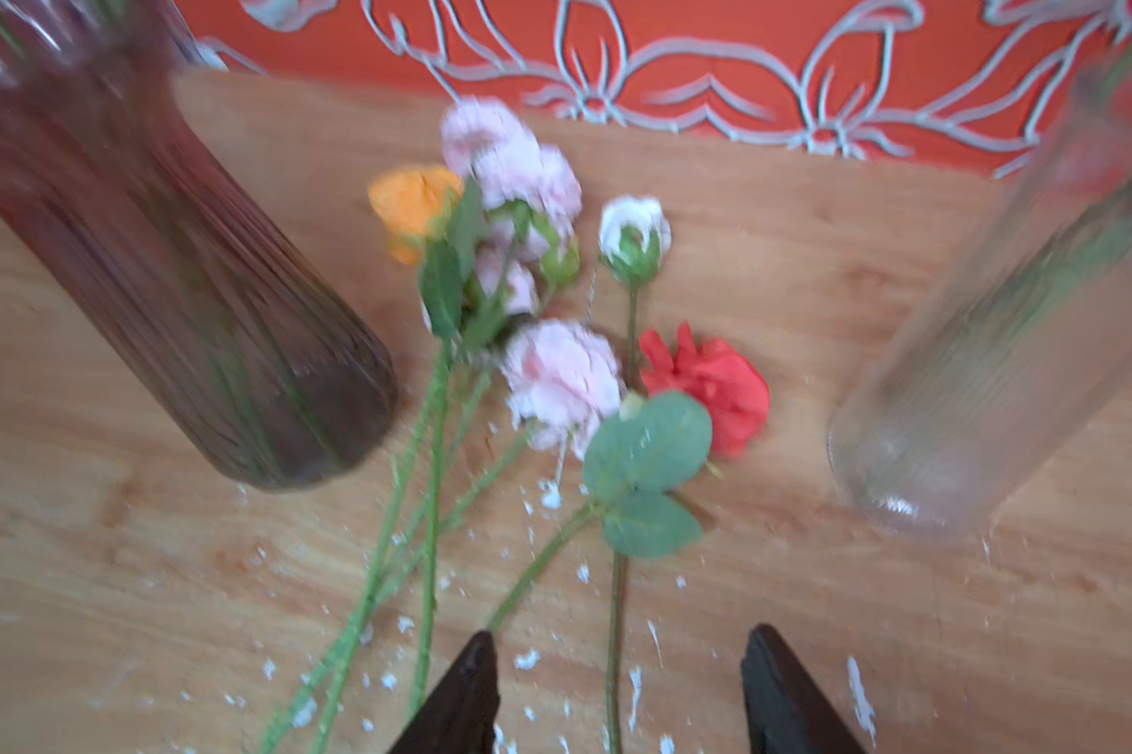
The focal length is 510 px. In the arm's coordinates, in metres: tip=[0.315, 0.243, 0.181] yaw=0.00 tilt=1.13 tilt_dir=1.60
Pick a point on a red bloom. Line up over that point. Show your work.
Red bloom: pixel (710, 369)
Going straight down, the gripper lands at: (641, 730)
Offset right in the picture ≈ 0.043 m
Offset up in the picture ≈ 0.147 m
Picture right, in the arm's axes = (cos(yaw), sin(yaw)) = (cos(0.00), sin(0.00)) = (1.000, 0.000)
Picture up, in the arm's axes = (-sin(yaw), cos(yaw)) = (0.000, 1.000)
Move = offset right × picture right + offset up × picture up = 0.043 × (1.000, 0.000) + 0.147 × (0.000, 1.000) = (0.043, 0.147) m
Goal = tip + move = (0.315, 0.243) + (0.043, 0.147) = (0.358, 0.390) m
Length of the move = √(0.043² + 0.147²) = 0.153 m
Lined up already (within 0.02 m)? 0.153 ≥ 0.02, so no
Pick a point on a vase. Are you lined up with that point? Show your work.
Vase: pixel (50, 127)
Going straight down, the gripper lands at: (641, 730)
Offset right in the picture ≈ -0.155 m
Offset up in the picture ≈ 0.116 m
Picture right, in the arm's axes = (cos(yaw), sin(yaw)) = (cos(0.00), sin(0.00)) = (1.000, 0.000)
Picture up, in the arm's axes = (-sin(yaw), cos(yaw)) = (0.000, 1.000)
Move = offset right × picture right + offset up × picture up = -0.155 × (1.000, 0.000) + 0.116 × (0.000, 1.000) = (-0.155, 0.116) m
Goal = tip + move = (0.315, 0.243) + (-0.155, 0.116) = (0.160, 0.359) m
Length of the move = √((-0.155)² + 0.116²) = 0.194 m
Lined up (within 0.02 m)? 0.194 ≥ 0.02, so no
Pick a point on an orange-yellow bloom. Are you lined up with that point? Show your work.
Orange-yellow bloom: pixel (412, 196)
Going straight down, the gripper lands at: (641, 730)
Offset right in the picture ≈ -0.150 m
Offset up in the picture ≈ 0.285 m
Picture right, in the arm's axes = (cos(yaw), sin(yaw)) = (cos(0.00), sin(0.00)) = (1.000, 0.000)
Picture up, in the arm's axes = (-sin(yaw), cos(yaw)) = (0.000, 1.000)
Move = offset right × picture right + offset up × picture up = -0.150 × (1.000, 0.000) + 0.285 × (0.000, 1.000) = (-0.150, 0.285) m
Goal = tip + move = (0.315, 0.243) + (-0.150, 0.285) = (0.165, 0.528) m
Length of the move = √((-0.150)² + 0.285²) = 0.322 m
Lined up (within 0.02 m)? 0.322 ≥ 0.02, so no
